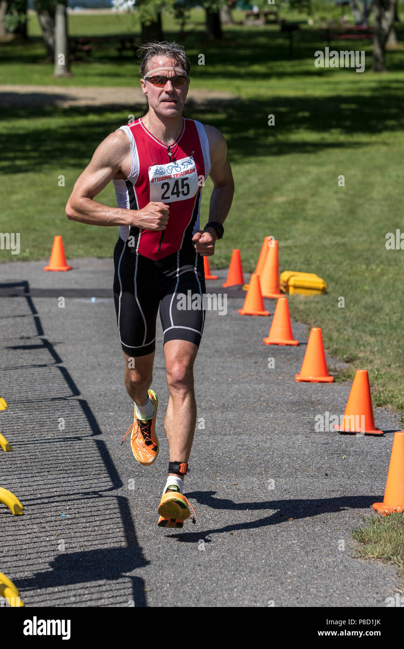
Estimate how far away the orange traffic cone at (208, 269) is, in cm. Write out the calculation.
Opposite edges: (203, 257), (215, 279)
Physical size ~ 36.9 cm
Apparent size = sqrt((215 - 203)**2 + (279 - 257)**2) = 25 px
Focal length ~ 870 px
Depth = focal length * physical size / apparent size = 870 * 36.9 / 25 = 1284.1 cm
